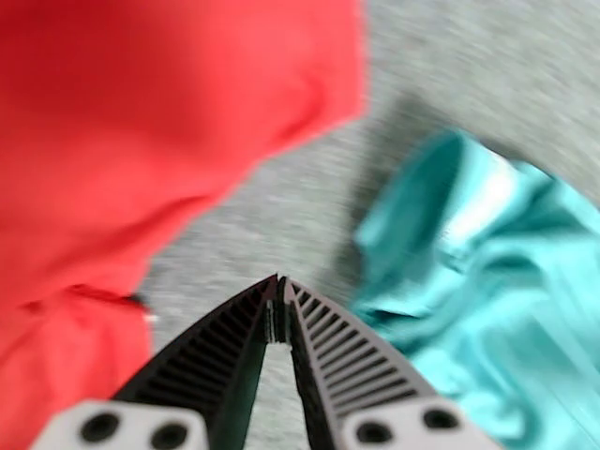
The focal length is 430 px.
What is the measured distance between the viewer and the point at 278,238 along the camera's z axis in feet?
0.644

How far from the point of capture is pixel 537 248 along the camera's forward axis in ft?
0.612

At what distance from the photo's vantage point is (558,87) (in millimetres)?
198

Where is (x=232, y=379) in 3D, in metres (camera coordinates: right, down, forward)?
(-0.013, 0.033, 0.090)

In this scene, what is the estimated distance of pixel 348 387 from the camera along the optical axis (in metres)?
0.084

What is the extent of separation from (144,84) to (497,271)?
168 millimetres

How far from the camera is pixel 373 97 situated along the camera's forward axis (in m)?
0.192

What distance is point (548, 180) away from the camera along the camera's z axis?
188 mm

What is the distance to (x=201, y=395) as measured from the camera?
0.083m

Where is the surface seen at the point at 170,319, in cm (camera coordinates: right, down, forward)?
(-5.7, 4.6, 19.8)

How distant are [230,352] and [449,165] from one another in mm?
127

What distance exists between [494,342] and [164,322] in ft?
0.498

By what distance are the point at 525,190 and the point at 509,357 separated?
0.077m

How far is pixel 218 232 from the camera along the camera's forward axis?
0.192m

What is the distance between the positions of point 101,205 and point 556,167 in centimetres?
20.7

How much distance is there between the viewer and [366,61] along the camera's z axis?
185mm

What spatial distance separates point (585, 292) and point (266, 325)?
0.521 ft

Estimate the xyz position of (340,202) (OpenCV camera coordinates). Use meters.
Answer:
(0.023, -0.008, 0.198)
